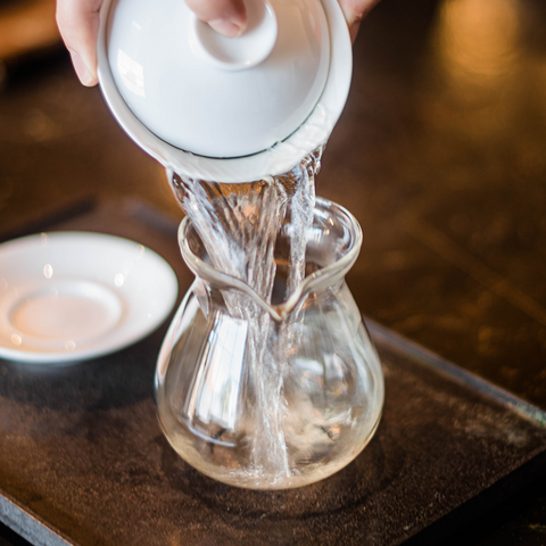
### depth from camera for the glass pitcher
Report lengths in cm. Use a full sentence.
Looking through the camera, the glass pitcher is about 37.6 centimetres away.

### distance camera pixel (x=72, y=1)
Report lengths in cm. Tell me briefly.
In camera coordinates, pixel (x=72, y=1) has a depth of 38.6 centimetres.

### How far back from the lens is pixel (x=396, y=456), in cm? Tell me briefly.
The picture puts pixel (x=396, y=456) at a depth of 40.8 centimetres.

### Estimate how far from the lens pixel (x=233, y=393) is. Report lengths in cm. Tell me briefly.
Measured from the camera, pixel (x=233, y=393) is 37.4 centimetres away.

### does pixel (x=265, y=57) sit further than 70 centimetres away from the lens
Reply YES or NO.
NO

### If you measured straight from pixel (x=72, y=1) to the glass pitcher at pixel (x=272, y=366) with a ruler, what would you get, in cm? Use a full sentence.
The 3D distance between pixel (x=72, y=1) and the glass pitcher at pixel (x=272, y=366) comes to 15.5 centimetres.

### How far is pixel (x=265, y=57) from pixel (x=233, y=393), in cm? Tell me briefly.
Going straight from pixel (x=265, y=57) to pixel (x=233, y=393) covers 12.0 centimetres.

